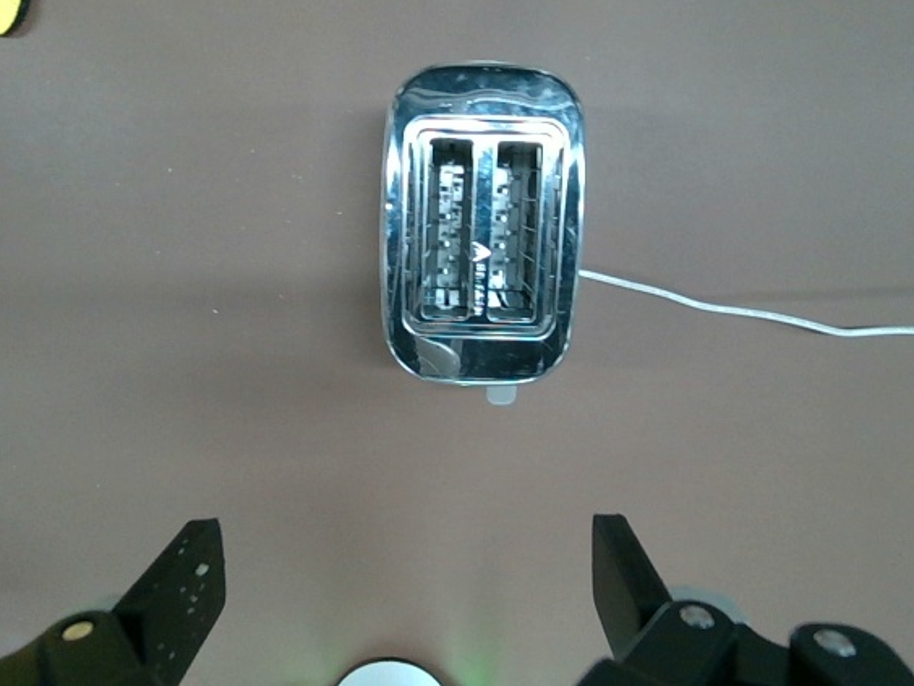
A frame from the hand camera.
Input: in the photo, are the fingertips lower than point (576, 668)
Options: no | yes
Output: no
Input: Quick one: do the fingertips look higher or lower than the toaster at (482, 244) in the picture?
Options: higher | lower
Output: lower
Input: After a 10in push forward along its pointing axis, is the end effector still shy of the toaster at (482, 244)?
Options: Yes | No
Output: Yes
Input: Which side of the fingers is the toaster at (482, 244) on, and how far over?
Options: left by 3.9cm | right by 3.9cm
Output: right by 3.9cm
